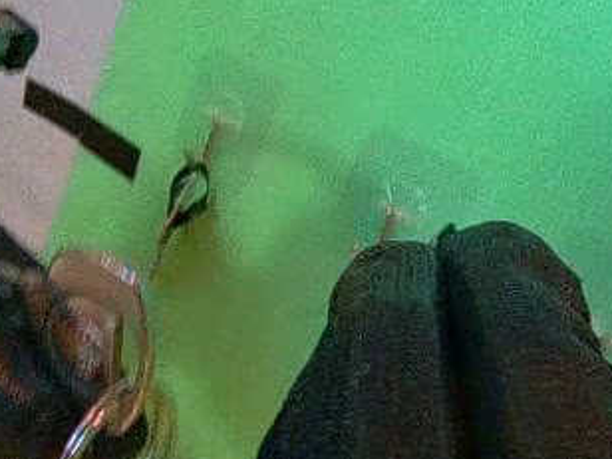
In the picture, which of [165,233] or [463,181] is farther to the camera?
[165,233]

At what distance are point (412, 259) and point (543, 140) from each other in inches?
6.70

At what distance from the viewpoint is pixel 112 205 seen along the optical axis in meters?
0.379

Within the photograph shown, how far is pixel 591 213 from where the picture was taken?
0.235 meters

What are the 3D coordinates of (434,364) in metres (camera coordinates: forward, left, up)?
(0.069, -0.011, -0.012)

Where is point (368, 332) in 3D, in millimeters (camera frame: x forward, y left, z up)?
(73, -6, -9)

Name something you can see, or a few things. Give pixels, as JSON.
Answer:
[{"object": "keys", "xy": [100, 396]}]

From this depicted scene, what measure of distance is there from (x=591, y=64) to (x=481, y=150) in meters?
0.045

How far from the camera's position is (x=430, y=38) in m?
0.270

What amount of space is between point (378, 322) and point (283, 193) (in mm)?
240

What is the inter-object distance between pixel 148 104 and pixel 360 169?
0.409ft

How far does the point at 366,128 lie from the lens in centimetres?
28.7

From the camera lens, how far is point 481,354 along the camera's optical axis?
7.0 centimetres

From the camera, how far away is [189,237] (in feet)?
1.129

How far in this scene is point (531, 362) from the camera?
0.221 feet

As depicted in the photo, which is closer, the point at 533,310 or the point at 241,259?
the point at 533,310

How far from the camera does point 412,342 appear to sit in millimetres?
72

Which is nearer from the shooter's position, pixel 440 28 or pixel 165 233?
pixel 440 28
